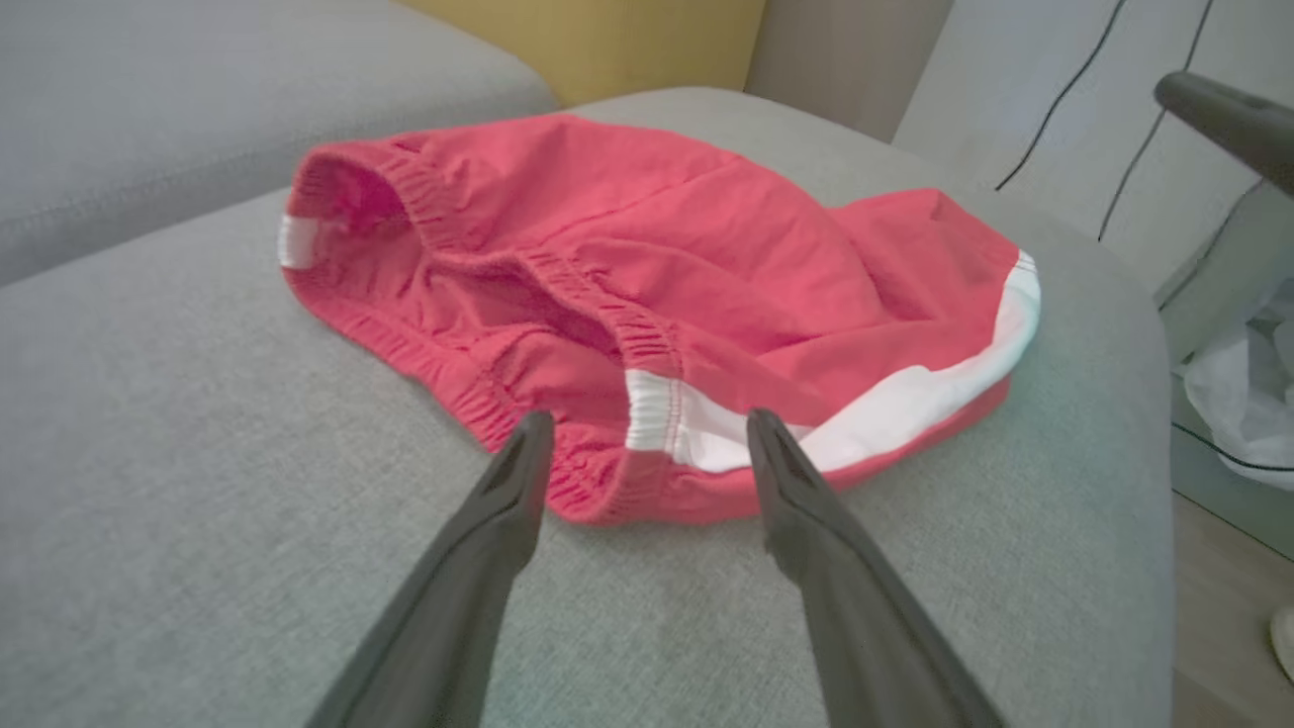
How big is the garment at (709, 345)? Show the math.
Physical size ≈ 27.6 cm
Edge pixels: (279, 252), (992, 407)
Size in the image = √((992 − 279)² + (407 − 252)²) = 730 px
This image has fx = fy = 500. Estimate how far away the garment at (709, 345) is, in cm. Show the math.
Depth = focal length × physical size ÷ size in the image = 500 × 27.6 ÷ 730 = 18.9 cm
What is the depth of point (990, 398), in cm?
20.2
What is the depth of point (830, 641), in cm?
6.8
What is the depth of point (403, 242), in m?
0.19
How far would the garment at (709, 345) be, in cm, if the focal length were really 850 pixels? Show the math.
Depth = focal length × physical size ÷ size in the image = 850 × 27.6 ÷ 730 = 32.1 cm
